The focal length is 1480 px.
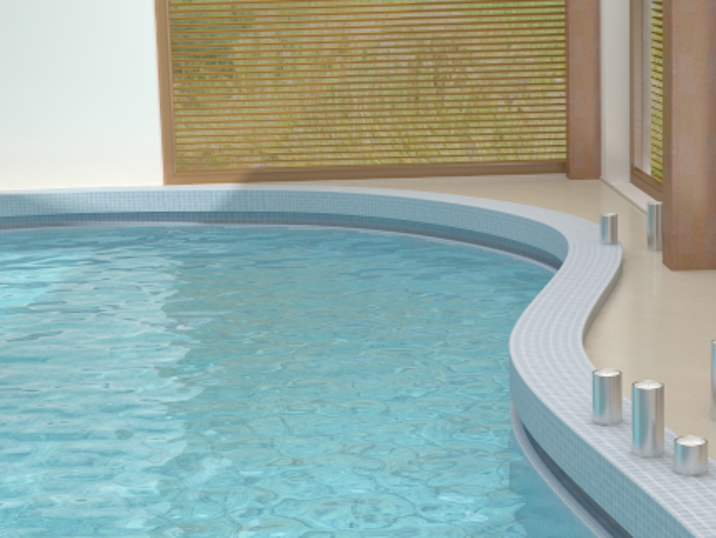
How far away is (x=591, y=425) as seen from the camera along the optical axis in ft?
18.8

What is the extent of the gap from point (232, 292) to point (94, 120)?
15.4 feet

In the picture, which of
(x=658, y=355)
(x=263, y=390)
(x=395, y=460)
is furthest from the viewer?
(x=263, y=390)

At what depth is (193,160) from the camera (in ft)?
81.6

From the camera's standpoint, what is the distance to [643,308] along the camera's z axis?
8.23 meters

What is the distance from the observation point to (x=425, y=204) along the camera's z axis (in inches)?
495

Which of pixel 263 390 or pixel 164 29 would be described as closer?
pixel 263 390

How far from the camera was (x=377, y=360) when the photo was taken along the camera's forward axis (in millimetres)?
8311

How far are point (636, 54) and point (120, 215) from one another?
5.06m

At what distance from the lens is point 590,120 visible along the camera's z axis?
14147 mm

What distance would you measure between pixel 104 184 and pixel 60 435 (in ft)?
25.8

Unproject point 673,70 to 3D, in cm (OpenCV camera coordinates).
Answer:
(195, -123, 913)

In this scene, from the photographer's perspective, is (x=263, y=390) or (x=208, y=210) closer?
(x=263, y=390)

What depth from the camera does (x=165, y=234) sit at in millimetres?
13336

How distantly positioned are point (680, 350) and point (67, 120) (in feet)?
28.7

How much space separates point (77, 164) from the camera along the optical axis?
14.6m

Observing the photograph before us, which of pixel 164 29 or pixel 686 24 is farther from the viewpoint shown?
pixel 164 29

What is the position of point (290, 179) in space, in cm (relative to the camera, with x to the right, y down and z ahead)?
(-68, -90, 1477)

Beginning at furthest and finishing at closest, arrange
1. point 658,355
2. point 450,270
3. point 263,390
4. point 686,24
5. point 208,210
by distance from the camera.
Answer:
point 208,210 > point 450,270 > point 686,24 > point 263,390 > point 658,355

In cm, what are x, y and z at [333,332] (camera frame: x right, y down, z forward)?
(-15, 39, 908)

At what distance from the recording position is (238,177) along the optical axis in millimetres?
14775

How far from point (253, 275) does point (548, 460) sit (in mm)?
5012

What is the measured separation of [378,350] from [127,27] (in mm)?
6887
